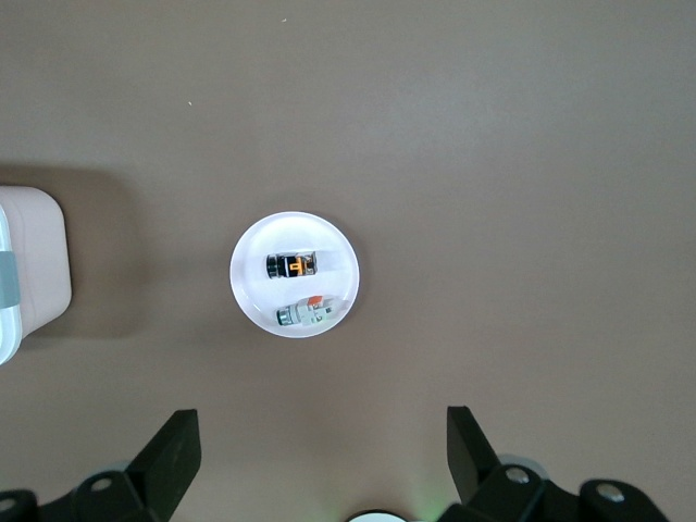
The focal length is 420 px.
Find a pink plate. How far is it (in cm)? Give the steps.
Pixel: (249, 285)
Endpoints: (230, 275), (359, 275)
Apparent size = 359 - 230 = 129 px
Actual size: about 18.6 cm
Depth = focal length * actual size / apparent size = 420 * 18.6 / 129 = 60.6 cm
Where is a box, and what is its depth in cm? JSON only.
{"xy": [34, 261], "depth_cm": 52.3}
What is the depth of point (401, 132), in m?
0.570
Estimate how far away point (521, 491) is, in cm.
9.8
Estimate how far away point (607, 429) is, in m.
0.645
